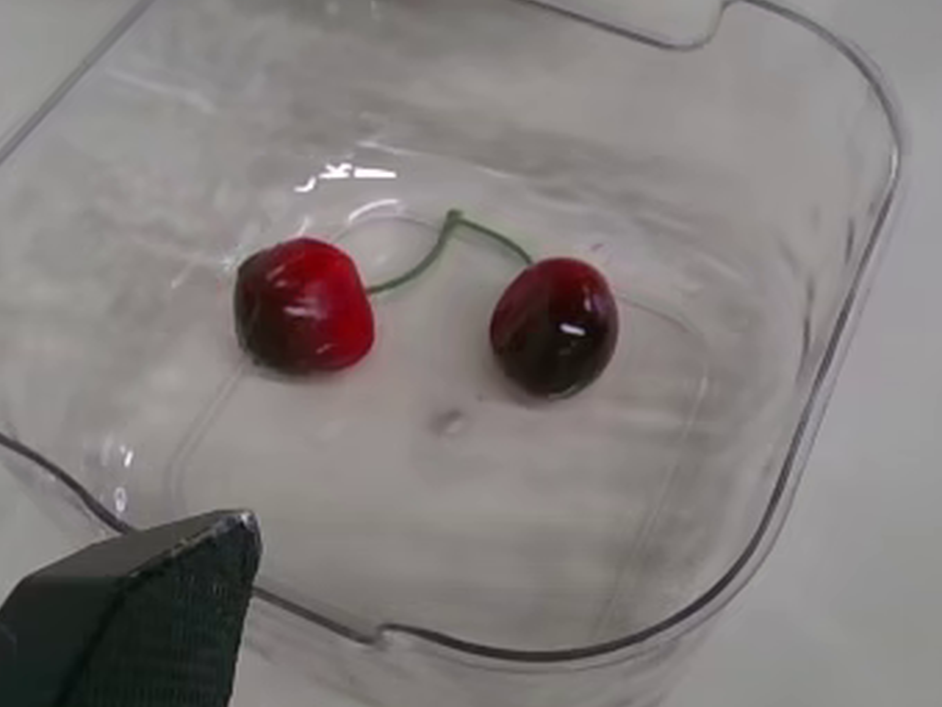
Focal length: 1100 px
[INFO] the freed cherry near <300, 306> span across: 3 cm
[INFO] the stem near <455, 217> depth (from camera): 28 cm
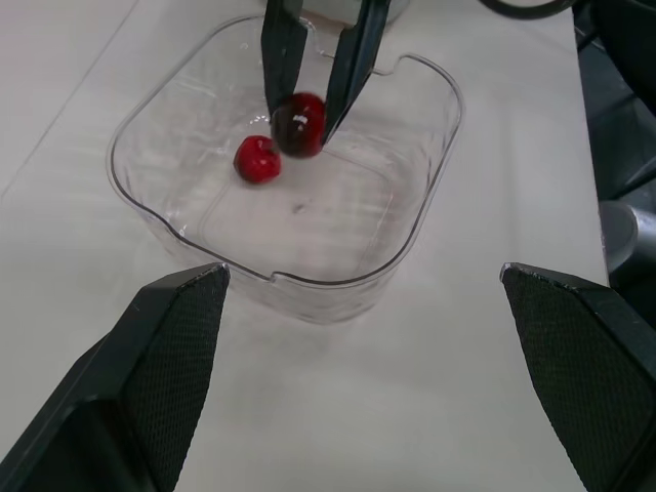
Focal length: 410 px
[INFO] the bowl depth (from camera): 25 cm
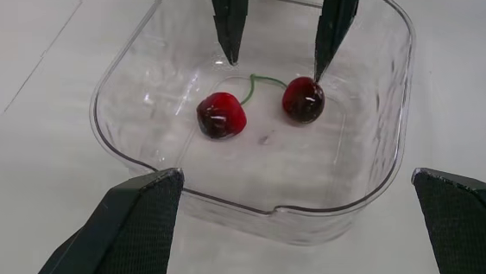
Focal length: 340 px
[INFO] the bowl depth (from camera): 23 cm
